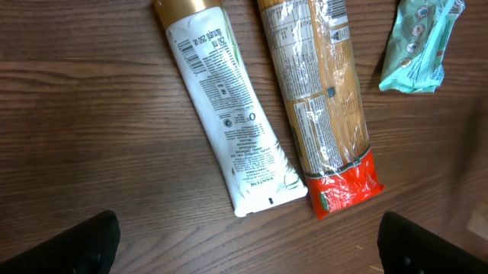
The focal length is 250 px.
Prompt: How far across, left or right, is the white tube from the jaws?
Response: 1.3 cm to the left

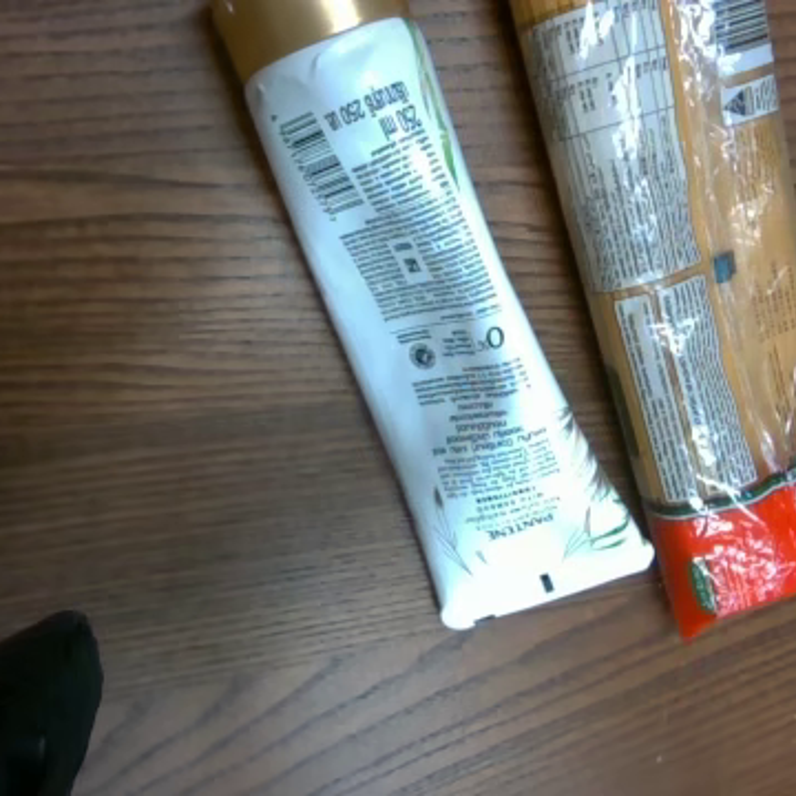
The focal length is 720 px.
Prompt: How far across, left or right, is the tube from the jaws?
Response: 1.0 cm to the left

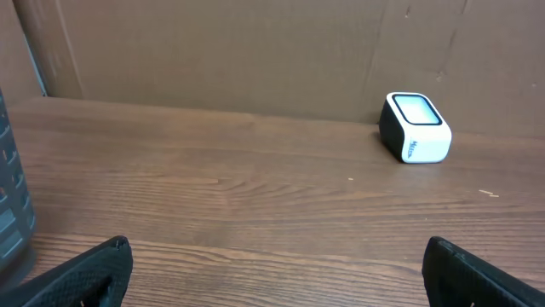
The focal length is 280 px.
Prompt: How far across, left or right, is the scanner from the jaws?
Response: 24.1 cm to the right

